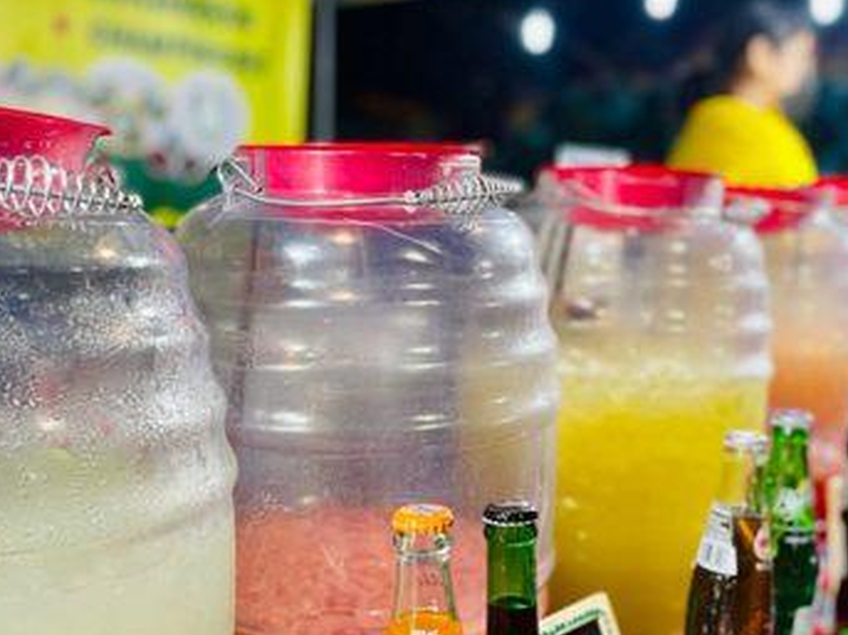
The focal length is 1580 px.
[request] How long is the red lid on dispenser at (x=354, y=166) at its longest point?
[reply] 0.156 m
